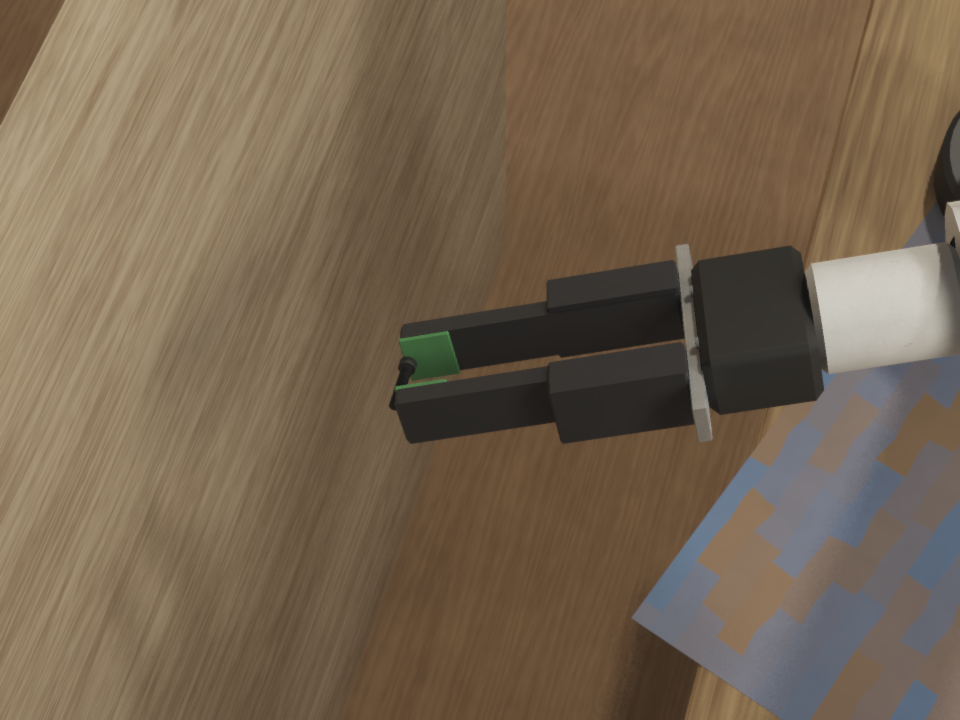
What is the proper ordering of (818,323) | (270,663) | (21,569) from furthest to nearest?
(270,663) → (21,569) → (818,323)

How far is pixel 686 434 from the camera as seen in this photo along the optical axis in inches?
72.00

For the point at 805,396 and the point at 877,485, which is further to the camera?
the point at 877,485

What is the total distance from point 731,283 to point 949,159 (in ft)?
1.48

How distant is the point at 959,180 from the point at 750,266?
0.43 meters

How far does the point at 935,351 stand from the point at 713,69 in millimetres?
1323

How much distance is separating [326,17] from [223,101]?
0.16 meters

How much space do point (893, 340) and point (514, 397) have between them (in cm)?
15.7

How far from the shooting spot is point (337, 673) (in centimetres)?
162.3

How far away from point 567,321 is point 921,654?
0.39 meters

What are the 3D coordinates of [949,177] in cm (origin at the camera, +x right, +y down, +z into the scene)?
(29.8, -11.6, 117.3)

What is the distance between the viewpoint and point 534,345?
0.81 metres

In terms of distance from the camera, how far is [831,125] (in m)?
2.00

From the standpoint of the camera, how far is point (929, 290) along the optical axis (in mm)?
745

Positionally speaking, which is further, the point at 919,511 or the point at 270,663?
the point at 270,663

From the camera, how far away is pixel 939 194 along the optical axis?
1192 mm

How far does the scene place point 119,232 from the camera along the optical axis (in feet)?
2.69

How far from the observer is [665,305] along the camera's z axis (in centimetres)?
79.3

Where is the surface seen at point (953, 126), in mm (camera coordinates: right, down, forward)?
(305, -150, 1190)

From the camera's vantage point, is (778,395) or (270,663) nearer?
(778,395)

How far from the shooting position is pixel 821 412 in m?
1.13

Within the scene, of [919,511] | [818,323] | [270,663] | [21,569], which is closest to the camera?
[818,323]

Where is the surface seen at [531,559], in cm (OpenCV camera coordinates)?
(4.9, 19.1, 176.8)
